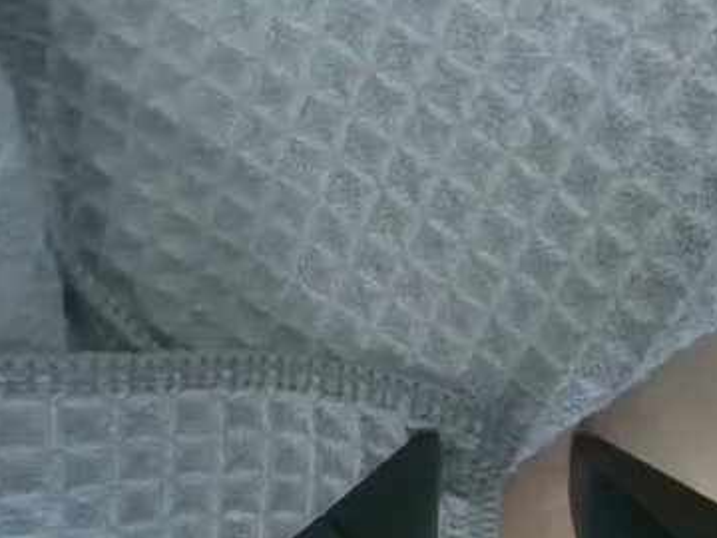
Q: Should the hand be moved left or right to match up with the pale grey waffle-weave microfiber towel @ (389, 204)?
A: Left.
